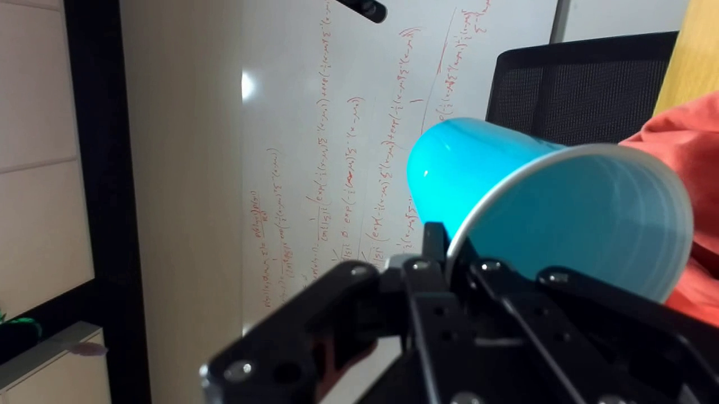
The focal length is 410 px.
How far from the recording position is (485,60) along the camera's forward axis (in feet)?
4.912

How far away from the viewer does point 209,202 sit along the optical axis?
2207 mm

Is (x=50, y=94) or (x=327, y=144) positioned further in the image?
(x=50, y=94)

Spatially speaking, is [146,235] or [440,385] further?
[146,235]

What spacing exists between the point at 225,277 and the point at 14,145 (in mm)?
1214

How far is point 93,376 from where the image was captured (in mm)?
2752

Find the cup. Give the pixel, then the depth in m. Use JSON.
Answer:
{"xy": [584, 224], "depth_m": 0.191}

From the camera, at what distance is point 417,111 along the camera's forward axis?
163.6 centimetres

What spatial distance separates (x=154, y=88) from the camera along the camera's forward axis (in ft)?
7.038

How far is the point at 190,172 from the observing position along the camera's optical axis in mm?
2202

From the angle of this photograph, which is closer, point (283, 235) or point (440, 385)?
point (440, 385)

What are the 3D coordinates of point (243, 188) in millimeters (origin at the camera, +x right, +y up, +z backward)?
(-604, 76, -2083)

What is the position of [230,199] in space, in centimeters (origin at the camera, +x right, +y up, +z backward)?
(-68.7, 1.9, -213.9)

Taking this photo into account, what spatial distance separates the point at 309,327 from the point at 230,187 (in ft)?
6.998

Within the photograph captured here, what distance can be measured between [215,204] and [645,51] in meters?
1.981

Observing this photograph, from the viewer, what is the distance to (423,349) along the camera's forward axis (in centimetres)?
8.6

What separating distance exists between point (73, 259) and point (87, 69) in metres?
1.126

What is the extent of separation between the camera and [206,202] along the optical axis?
2211 millimetres
